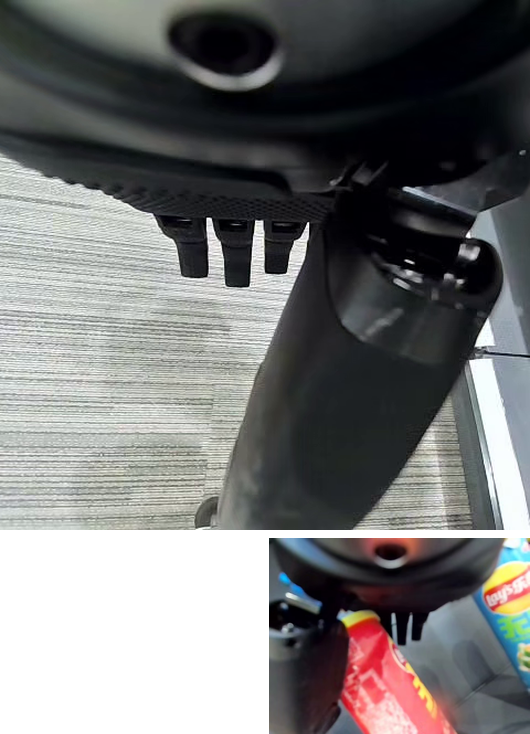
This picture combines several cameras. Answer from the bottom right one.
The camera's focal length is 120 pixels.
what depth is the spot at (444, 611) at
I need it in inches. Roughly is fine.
12 in
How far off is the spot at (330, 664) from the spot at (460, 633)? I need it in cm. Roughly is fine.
29 cm
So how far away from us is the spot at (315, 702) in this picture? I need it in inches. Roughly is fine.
3 in
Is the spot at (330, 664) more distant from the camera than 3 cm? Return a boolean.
True
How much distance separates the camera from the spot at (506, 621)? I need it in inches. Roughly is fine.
5 in
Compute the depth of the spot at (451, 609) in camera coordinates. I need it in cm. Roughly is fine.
30 cm
